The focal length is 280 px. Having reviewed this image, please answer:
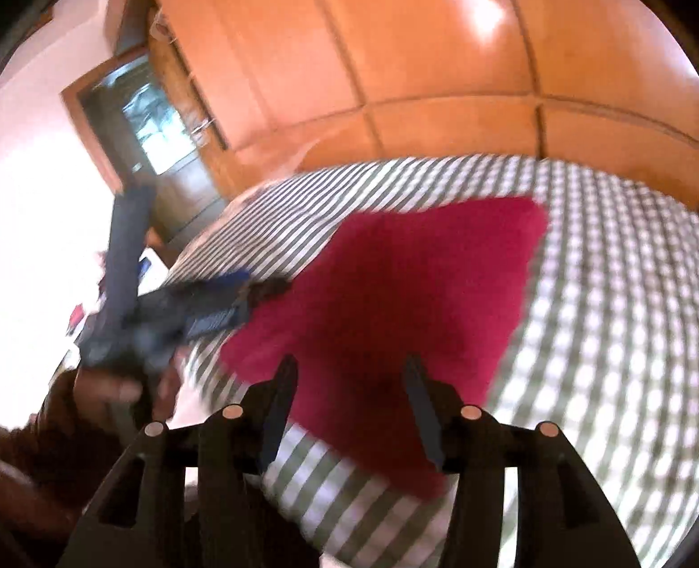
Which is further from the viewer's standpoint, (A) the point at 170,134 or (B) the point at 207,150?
(A) the point at 170,134

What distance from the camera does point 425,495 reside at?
12.8 cm

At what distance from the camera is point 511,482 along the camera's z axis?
0.366 ft

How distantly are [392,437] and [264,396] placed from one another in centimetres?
11.3

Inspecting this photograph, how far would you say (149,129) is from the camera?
212.9 cm

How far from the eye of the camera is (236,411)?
73 mm

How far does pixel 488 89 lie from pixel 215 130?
110.3 cm

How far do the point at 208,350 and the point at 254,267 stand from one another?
0.513 ft

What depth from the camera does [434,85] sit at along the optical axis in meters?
0.434

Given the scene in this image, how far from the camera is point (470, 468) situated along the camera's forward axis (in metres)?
0.051

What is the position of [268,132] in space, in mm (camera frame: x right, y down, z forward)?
(-283, -536, 844)

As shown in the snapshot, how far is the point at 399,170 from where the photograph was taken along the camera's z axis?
0.498 meters

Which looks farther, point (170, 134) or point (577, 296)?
point (170, 134)

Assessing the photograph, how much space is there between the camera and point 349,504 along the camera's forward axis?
13.8 cm

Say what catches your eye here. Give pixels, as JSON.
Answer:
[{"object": "wall", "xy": [36, 216]}, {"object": "bedcover", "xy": [618, 284]}]

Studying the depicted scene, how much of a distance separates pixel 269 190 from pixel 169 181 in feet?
7.948

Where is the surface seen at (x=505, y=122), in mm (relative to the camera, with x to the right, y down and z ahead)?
(290, -306, 394)
